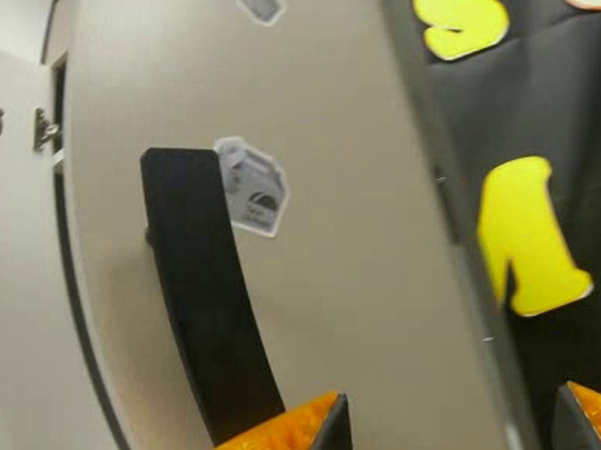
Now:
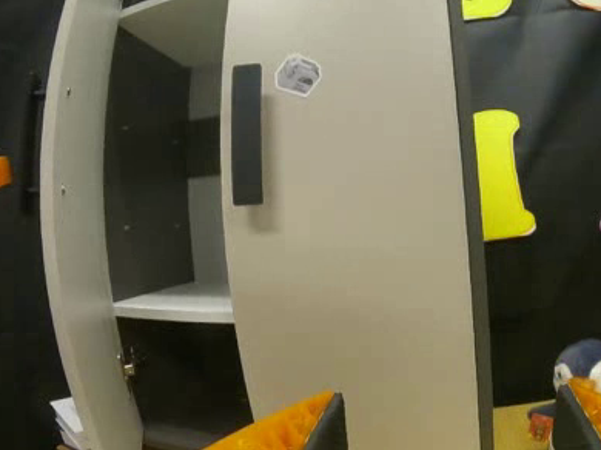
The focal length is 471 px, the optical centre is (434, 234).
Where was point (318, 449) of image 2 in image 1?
on the gripper
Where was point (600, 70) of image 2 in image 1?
out of view
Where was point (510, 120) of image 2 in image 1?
[539, 167]
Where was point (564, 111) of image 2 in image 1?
[598, 140]
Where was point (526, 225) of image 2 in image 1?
[580, 286]
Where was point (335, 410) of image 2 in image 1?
on the gripper
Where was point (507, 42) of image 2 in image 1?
[514, 72]
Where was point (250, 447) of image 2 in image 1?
on the gripper
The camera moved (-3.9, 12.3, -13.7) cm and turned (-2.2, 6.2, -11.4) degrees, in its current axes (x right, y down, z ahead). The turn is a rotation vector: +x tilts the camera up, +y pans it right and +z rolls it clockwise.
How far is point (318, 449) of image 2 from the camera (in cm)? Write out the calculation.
Same point in image 1: it moves with the camera, so can't triangulate
Depth: about 11.4 cm
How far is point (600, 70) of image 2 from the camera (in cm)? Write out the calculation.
Same point in image 1: out of view, so can't triangulate
Depth: about 92.7 cm
